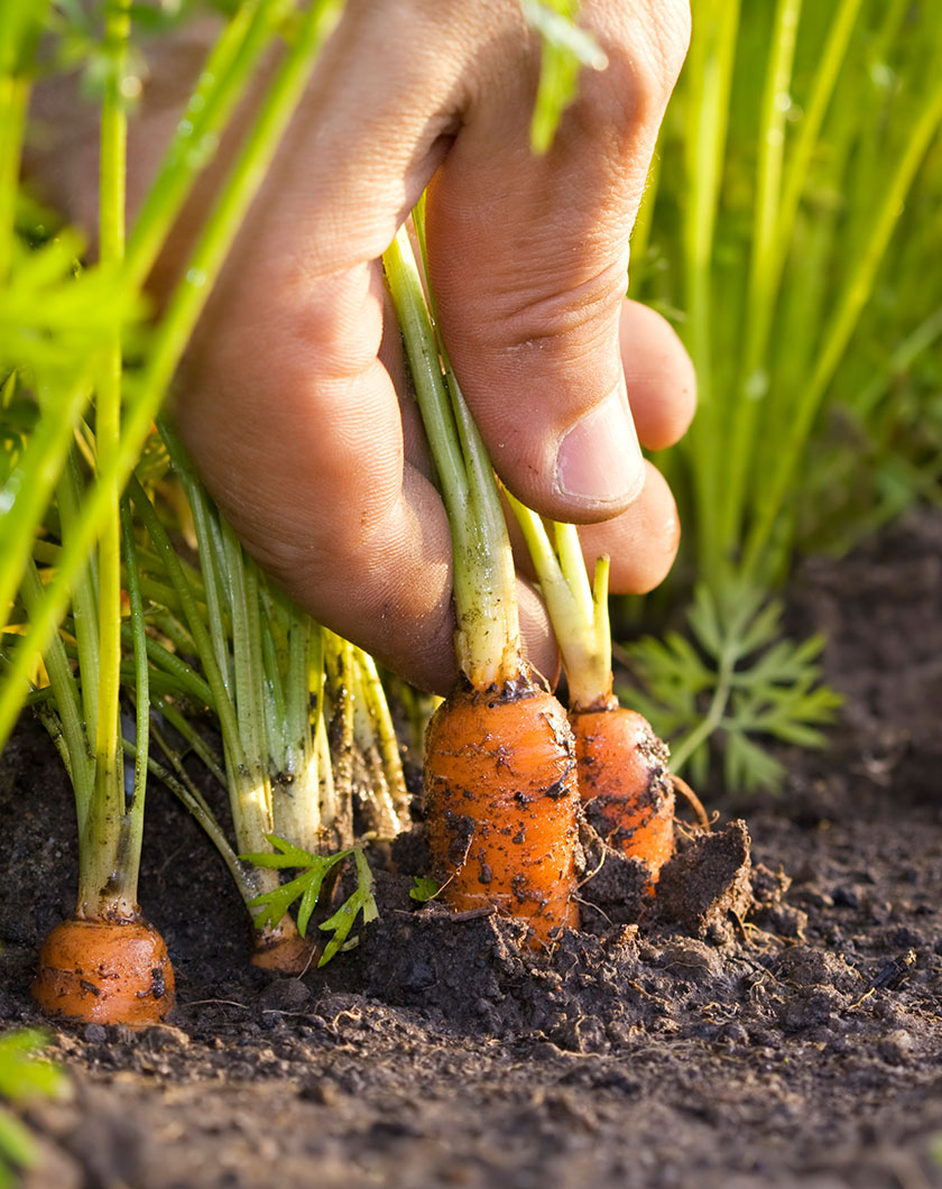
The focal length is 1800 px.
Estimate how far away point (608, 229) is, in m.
0.185
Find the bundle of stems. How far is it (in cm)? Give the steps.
Position in the image: (496, 690)
Edge pixels: (418, 209), (537, 939)
Size in pixels = sqrt((537 - 418)^2 + (939 - 209)^2) = 740 px
Physical size ≈ 8.2 cm
Depth = focal length * physical size / size in pixels = 1800 * 8.2 / 740 = 19.9 cm
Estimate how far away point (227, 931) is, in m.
0.203
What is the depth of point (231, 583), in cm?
19.9
